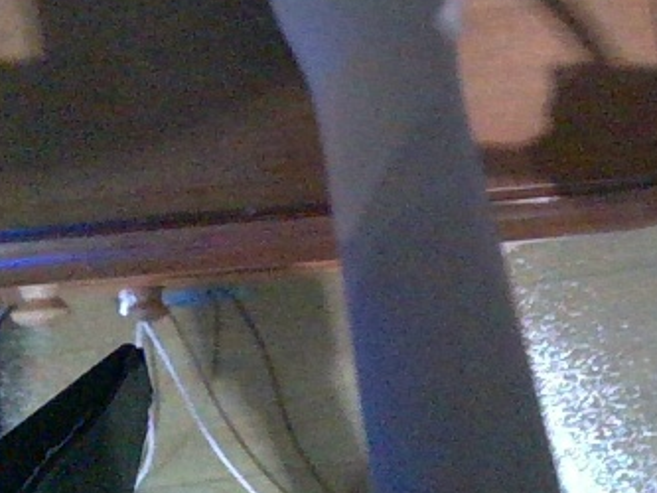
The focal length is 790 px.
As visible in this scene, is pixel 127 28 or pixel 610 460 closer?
pixel 127 28

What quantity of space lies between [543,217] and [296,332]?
537 mm

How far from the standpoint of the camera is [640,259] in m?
0.69

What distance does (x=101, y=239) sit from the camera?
19.5cm

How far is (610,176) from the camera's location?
18.3 centimetres

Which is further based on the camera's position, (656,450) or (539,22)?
(656,450)

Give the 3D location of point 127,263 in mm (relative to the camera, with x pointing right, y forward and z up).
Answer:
(-48, 195, -4)

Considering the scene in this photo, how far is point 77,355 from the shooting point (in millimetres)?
733

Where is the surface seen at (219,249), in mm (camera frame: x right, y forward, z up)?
(-26, 192, -1)

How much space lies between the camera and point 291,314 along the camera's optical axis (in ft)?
2.34

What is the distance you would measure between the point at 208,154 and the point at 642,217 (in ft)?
0.35

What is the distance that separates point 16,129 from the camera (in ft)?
0.66

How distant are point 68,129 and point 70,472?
13.1 cm

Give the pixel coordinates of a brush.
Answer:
(377, 113)

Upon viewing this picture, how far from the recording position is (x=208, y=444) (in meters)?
0.71

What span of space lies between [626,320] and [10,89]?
0.60 metres

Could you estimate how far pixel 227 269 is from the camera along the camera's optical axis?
0.20 meters
